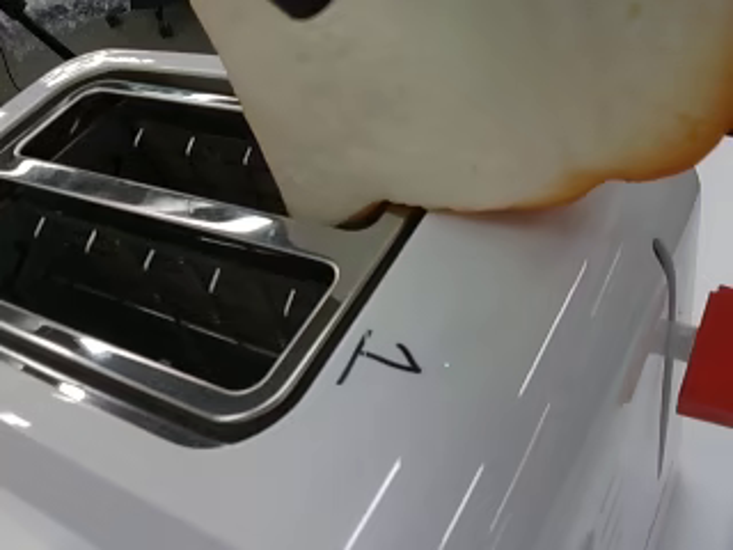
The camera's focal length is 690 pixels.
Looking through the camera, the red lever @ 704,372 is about 6.6 in away.
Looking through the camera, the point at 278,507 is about 4.7 in away.
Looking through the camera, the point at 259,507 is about 4.8 in away.
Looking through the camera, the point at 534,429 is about 5.2 in away.
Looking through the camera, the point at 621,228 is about 6.4 in away.
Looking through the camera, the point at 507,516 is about 4.9 in away.
